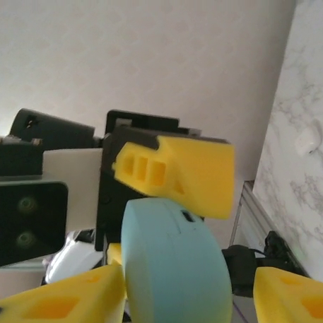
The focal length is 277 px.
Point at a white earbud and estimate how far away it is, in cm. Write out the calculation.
Pixel: (306, 143)
Opposite edges: (296, 150), (321, 128)
Apparent span = sqrt((321 - 296)^2 + (150 - 128)^2) = 33 px
Physical span: about 5.8 cm
Depth = focal length * physical span / apparent span = 277 * 5.8 / 33 = 48.7 cm
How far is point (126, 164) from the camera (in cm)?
12.9
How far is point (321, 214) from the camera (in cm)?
46.8
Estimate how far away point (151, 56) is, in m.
0.631
